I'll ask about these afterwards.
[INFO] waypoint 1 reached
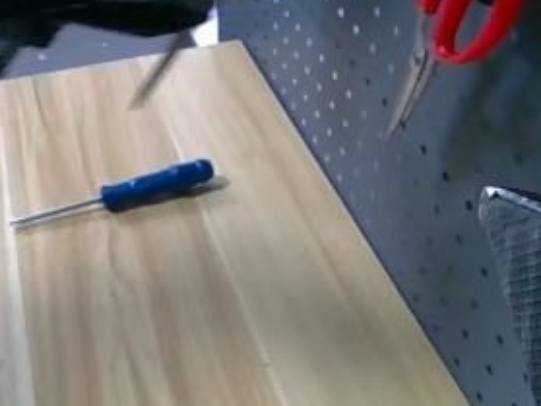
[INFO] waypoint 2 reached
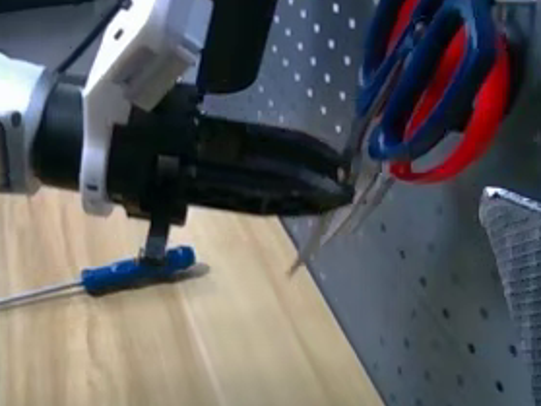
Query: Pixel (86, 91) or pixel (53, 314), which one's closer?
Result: Pixel (86, 91)
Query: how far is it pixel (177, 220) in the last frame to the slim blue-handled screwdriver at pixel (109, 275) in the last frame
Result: 19.8 cm
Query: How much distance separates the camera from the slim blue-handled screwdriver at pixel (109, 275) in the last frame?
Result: 56.0 cm
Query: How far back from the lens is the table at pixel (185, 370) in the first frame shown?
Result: 45.4 cm
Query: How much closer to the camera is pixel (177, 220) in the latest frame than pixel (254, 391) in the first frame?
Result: 6.3 cm
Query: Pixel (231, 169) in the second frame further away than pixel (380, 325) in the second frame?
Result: No
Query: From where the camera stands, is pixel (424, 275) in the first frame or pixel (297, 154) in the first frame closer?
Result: Pixel (424, 275) in the first frame
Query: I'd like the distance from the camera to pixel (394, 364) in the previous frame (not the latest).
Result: 46.3 cm
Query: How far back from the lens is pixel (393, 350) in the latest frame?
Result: 47.7 cm
